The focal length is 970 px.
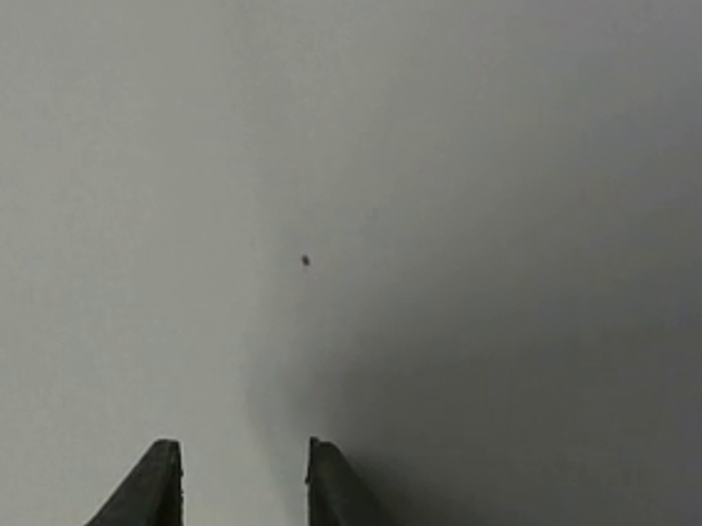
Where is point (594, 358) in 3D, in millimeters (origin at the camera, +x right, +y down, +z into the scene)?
(29, 12, 119)

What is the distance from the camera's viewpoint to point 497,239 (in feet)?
0.420

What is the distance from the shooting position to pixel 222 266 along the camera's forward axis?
0.168m

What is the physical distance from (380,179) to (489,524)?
50 millimetres

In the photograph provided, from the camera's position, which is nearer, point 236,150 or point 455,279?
point 455,279

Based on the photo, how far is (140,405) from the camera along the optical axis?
189 millimetres

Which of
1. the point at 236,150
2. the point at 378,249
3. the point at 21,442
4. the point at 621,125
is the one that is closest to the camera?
the point at 621,125

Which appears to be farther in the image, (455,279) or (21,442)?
(21,442)

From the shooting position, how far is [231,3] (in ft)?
0.537

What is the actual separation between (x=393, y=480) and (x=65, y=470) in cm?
10.0

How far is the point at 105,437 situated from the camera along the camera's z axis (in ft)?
0.652

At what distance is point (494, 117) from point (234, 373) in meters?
0.067

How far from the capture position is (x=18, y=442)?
229 mm

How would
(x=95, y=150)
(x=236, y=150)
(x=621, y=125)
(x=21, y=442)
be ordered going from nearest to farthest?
(x=621, y=125), (x=236, y=150), (x=95, y=150), (x=21, y=442)

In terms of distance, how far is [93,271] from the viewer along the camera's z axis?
0.654 ft

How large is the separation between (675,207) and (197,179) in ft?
0.290

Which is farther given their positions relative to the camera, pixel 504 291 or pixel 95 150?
pixel 95 150

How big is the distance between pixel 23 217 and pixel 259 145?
86 millimetres

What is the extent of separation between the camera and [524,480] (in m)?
0.126

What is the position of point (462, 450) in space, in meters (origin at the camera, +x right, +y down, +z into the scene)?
(0.015, 0.026, 0.133)

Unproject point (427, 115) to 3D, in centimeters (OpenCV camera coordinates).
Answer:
(1.0, -2.0, 13.5)

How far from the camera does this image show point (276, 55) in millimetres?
156

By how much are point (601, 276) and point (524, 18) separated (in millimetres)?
33
